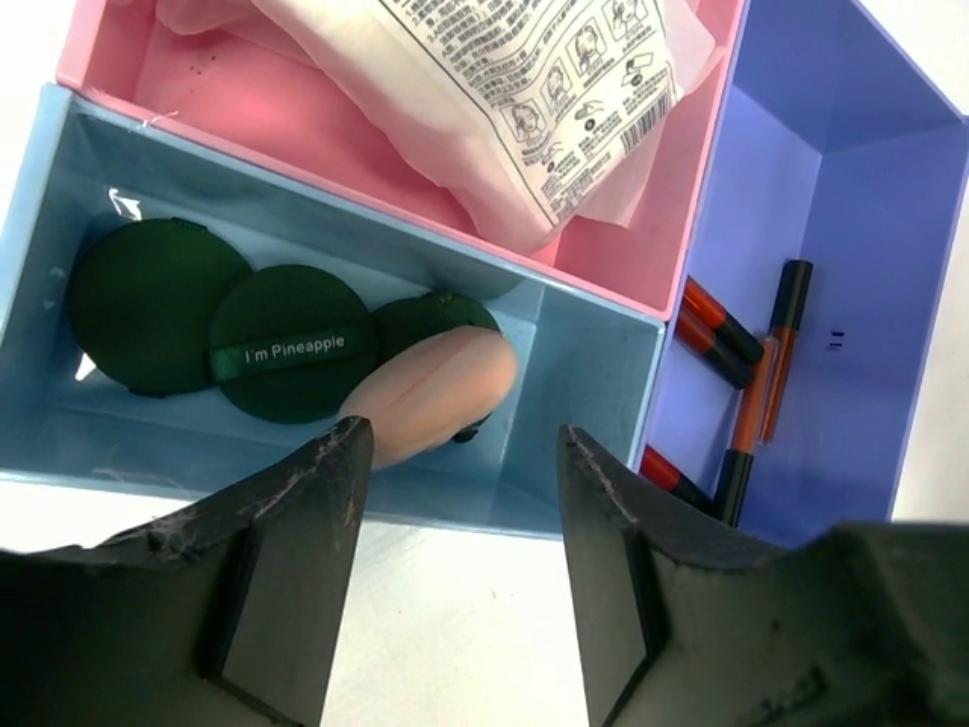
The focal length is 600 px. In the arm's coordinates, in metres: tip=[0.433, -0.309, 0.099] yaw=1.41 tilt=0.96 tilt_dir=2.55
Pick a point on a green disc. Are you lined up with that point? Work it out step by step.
Green disc: pixel (146, 291)
Spot straight below the gripper: (442, 430)
Offset right in the image ~ -0.068 m
Offset up in the image ~ 0.038 m
Image right, in the arm's axes = (cos(yaw), sin(yaw)) = (cos(1.41), sin(1.41)) = (0.160, 0.987)
Image up, in the arm's axes = (-sin(yaw), cos(yaw)) = (-0.987, 0.160)
Move = offset right * image right + offset up * image up = -0.068 * (0.160, 0.987) + 0.038 * (-0.987, 0.160) = (-0.048, -0.061) m
Goal = tip + move = (0.433, -0.309) + (-0.048, -0.061) = (0.385, -0.370) m
Length of the move = sqrt((-0.048)**2 + (-0.061)**2) = 0.078 m
Lined up (within 0.02 m)? 0.078 >= 0.02, so no
